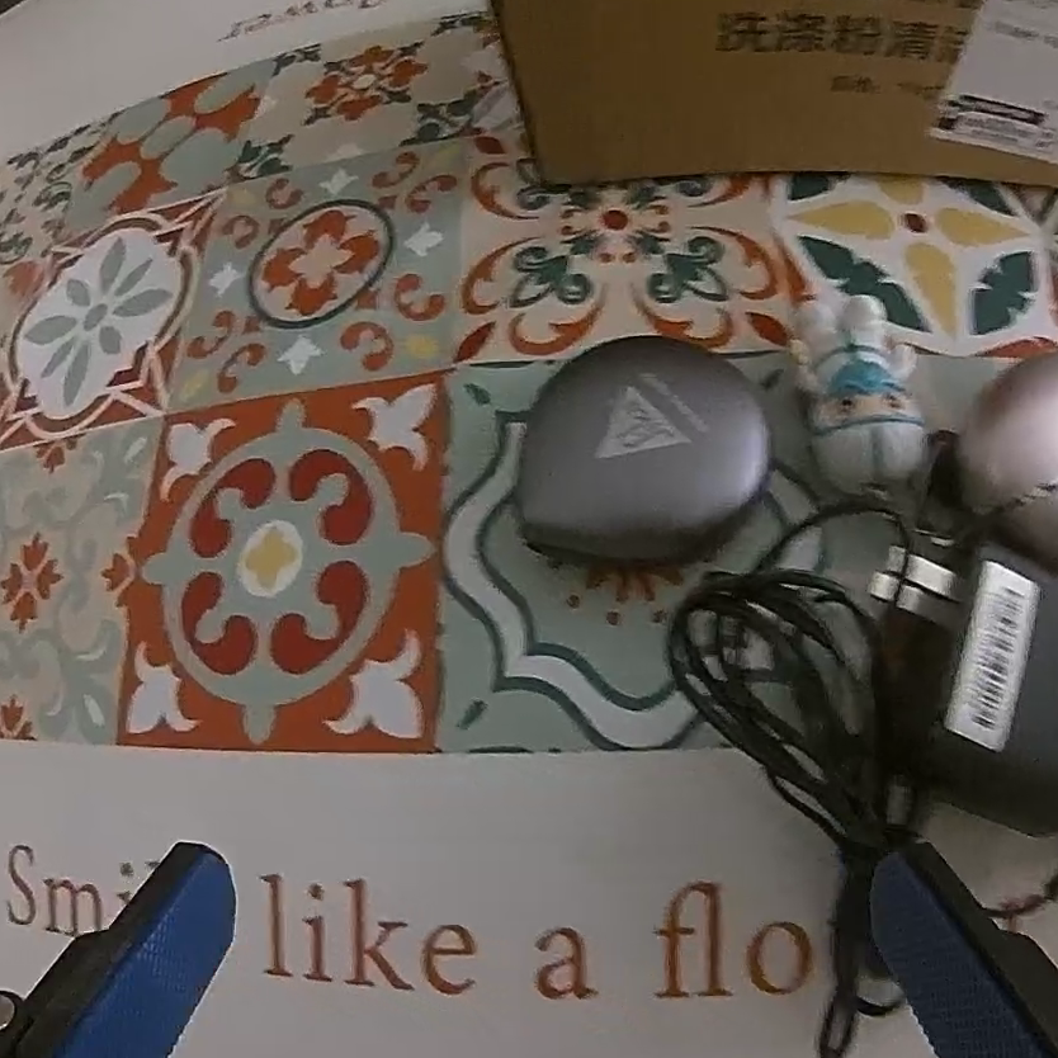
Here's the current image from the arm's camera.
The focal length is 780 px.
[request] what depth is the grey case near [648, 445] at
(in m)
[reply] about 0.159 meters
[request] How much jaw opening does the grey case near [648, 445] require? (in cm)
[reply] about 5.3 centimeters
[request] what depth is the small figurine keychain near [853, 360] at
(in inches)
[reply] about 6.5 inches
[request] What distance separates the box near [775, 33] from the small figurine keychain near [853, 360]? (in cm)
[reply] about 9.0 centimeters
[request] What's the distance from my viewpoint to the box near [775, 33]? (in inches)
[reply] about 5.8 inches
